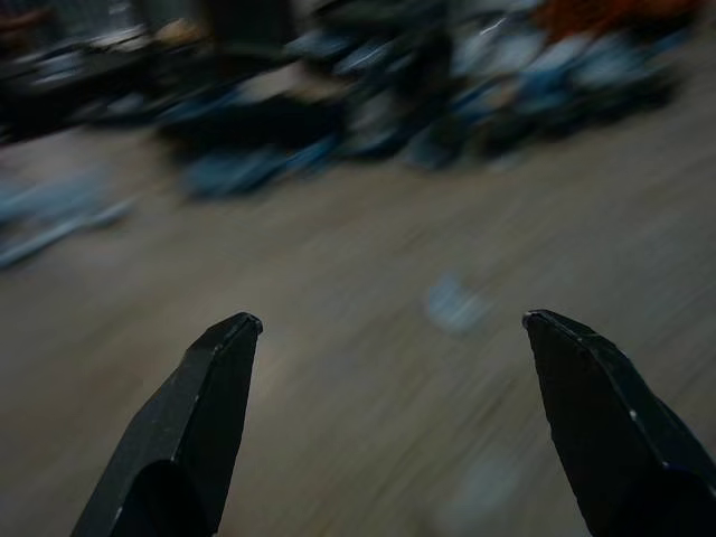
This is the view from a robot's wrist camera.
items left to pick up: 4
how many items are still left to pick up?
there are 4 items left to pick up.
How far is the point at (368, 255) to the spot at (336, 336), in mm? Roughly is fine. Digits only.
70
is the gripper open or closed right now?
it's open, with a wide gap between the two fingers.
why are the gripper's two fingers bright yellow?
they aren't yellow, they're black
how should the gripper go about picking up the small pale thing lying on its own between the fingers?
wait for a sharper view, then pinch gently
